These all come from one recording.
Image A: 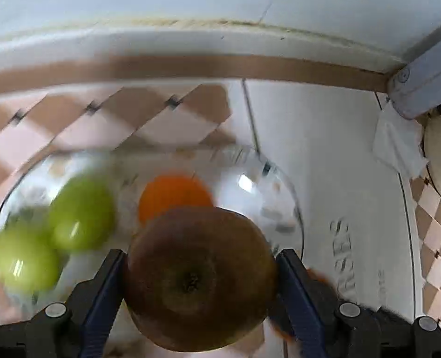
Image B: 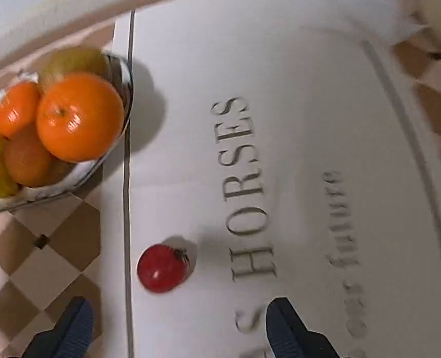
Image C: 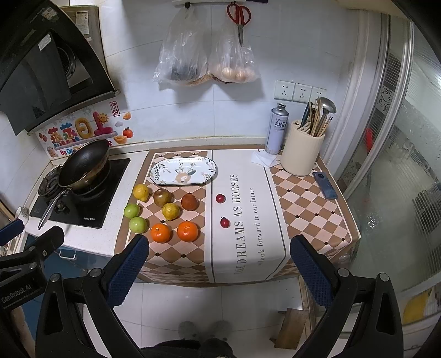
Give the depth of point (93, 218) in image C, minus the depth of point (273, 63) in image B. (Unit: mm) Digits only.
281
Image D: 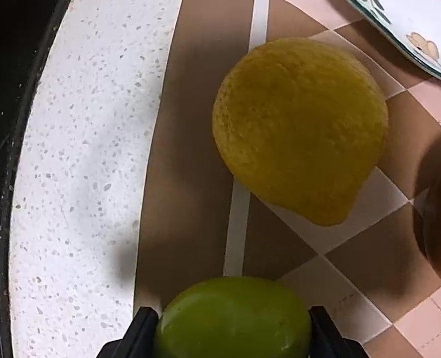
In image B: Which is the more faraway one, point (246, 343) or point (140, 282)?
point (140, 282)
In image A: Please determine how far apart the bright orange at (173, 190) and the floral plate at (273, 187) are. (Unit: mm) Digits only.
104
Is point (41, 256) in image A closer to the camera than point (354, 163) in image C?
Yes.
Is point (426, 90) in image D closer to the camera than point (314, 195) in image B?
Yes.
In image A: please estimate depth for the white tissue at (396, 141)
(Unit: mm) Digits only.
350
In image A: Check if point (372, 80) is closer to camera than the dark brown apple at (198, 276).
No.
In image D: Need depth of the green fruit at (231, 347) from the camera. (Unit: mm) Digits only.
81
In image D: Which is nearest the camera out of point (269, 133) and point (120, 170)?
point (269, 133)
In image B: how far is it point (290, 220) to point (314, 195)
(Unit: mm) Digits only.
24
